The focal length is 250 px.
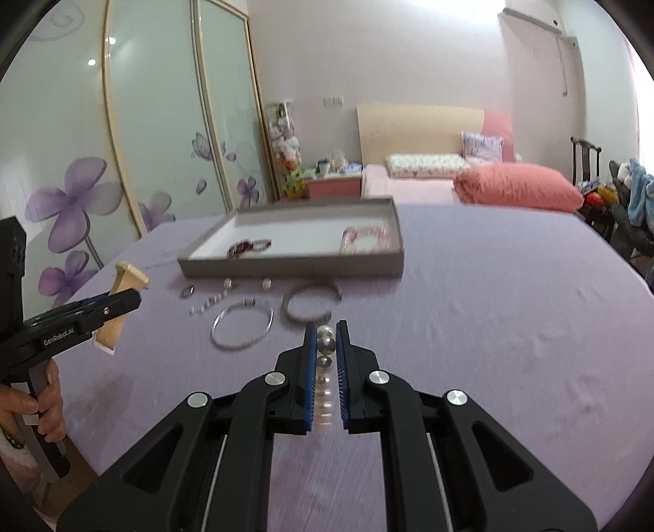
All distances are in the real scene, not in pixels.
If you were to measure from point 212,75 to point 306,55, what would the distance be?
36.94 inches

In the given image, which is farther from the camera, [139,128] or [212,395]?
[139,128]

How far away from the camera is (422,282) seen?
0.277 m

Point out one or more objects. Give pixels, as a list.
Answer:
- pearl bracelet [326, 346]

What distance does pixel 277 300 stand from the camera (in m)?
0.285

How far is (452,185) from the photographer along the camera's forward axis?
1511 mm

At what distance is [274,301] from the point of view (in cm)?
28.4

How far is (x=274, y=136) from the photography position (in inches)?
77.33

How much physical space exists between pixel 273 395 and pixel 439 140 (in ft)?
7.685

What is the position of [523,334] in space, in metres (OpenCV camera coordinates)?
(0.191, 0.066, 0.182)

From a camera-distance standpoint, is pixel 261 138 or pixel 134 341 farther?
pixel 261 138

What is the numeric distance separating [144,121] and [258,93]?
1421 millimetres

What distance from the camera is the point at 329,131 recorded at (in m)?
2.061

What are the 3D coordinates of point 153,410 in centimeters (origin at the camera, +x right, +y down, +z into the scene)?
(-16.0, 13.3, 16.3)

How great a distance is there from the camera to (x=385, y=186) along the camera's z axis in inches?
63.21

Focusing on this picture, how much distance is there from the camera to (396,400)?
0.207 feet

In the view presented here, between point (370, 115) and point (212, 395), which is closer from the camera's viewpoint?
point (212, 395)

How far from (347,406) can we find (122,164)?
1186 millimetres
